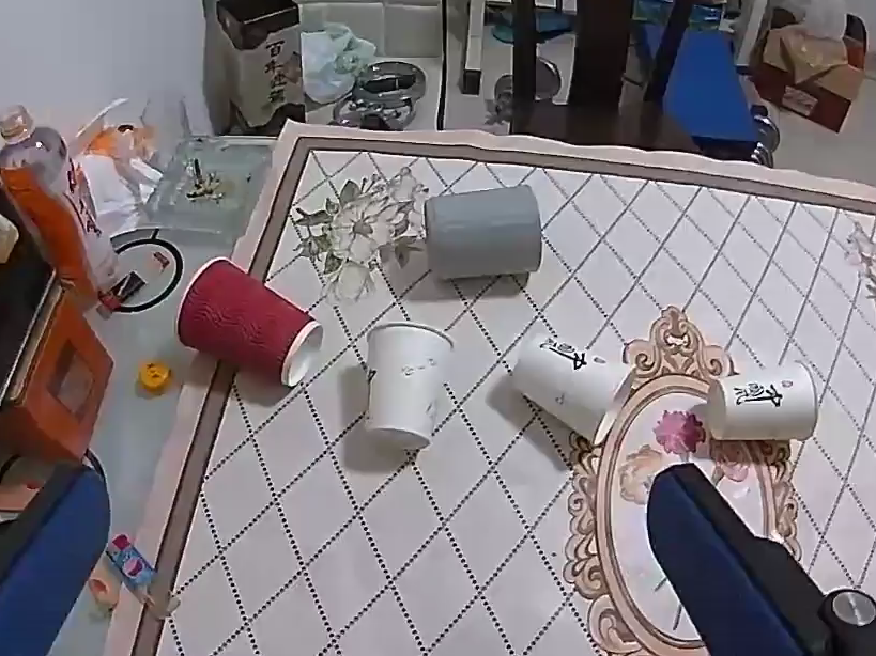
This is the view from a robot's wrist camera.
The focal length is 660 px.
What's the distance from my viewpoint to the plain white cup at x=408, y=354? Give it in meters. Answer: 0.527
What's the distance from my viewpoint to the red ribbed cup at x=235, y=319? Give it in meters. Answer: 0.551
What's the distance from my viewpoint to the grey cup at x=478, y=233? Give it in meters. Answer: 0.597
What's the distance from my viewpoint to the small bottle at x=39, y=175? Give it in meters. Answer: 0.531
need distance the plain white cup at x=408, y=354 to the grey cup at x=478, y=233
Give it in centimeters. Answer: 14.1
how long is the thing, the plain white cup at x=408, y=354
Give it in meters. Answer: 0.098
